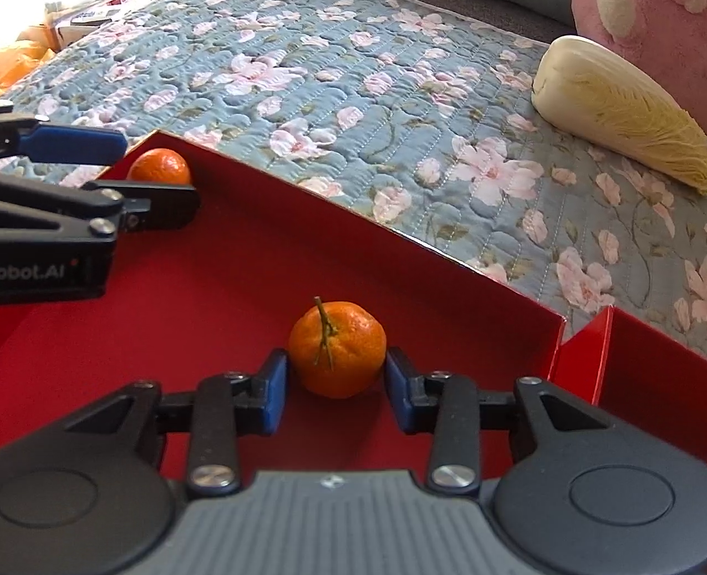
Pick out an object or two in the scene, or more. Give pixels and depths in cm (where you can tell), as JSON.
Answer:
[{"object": "napa cabbage", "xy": [627, 121], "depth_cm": 25.7}, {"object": "stem", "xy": [326, 323], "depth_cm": 13.6}, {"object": "pink plush rabbit", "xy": [677, 27]}, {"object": "red box", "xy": [228, 271], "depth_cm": 19.9}]

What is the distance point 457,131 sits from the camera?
0.280m

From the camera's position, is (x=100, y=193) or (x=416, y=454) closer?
(x=100, y=193)

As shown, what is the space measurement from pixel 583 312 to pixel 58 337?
0.282 meters

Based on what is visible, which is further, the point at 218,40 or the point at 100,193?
the point at 218,40

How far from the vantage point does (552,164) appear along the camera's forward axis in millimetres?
269

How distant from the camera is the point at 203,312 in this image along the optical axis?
187mm

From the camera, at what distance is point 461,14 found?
413 mm

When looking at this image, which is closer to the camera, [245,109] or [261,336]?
[261,336]

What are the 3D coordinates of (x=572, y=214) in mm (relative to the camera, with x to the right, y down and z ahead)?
(147, -46, 245)

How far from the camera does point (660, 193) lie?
26.8cm

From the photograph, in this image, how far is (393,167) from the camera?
0.251m

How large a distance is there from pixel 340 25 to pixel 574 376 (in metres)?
0.386

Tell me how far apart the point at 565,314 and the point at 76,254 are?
22.3cm

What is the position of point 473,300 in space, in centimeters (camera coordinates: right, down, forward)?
(5.4, 0.6, 18.2)

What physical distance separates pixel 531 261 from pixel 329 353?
14.6cm

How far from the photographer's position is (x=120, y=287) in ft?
0.619

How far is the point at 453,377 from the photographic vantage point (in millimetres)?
102
